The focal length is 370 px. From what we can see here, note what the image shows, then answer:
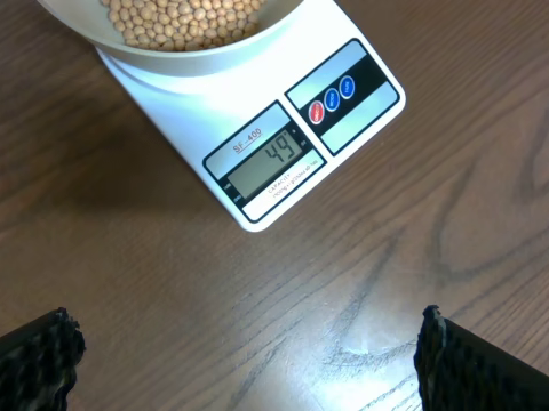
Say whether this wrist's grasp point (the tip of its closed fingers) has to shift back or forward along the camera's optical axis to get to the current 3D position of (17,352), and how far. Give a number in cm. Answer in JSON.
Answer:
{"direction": "back", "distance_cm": 2.3}

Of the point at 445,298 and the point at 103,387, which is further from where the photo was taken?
the point at 445,298

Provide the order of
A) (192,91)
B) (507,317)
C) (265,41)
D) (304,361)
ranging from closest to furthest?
(265,41) < (192,91) < (304,361) < (507,317)

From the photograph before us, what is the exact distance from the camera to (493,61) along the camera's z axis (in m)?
0.301

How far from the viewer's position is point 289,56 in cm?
25.5

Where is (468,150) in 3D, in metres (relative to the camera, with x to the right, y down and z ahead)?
(0.147, -0.042, 0.291)

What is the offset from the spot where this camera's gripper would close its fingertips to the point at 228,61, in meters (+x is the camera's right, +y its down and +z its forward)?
(-0.017, -0.108, 0.096)

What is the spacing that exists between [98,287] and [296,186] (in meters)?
0.152

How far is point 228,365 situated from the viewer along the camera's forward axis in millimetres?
253

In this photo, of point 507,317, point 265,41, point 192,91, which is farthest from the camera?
point 507,317

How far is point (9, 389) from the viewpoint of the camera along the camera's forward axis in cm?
7.1

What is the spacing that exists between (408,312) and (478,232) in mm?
81

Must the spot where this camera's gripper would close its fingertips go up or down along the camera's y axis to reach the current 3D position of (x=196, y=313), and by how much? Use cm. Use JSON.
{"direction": "down", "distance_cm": 4.1}

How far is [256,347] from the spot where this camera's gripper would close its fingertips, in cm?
17.4

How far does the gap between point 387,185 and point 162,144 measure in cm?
16.6

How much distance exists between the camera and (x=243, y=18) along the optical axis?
0.230 m

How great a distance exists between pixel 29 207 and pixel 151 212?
84 millimetres

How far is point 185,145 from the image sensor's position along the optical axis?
0.242m

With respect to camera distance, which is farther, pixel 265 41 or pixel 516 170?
pixel 516 170

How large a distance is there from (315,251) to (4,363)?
0.708 feet

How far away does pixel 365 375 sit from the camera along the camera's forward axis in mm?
265

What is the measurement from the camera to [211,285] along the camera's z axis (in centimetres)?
25.6

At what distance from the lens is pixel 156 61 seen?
17.2cm

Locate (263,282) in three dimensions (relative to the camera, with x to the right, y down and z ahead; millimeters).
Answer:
(-8, 54, 261)

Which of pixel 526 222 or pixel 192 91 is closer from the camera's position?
pixel 192 91

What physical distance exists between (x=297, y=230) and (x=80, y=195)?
0.154 metres

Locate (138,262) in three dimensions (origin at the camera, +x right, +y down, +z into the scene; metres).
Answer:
(-0.094, 0.039, 0.252)
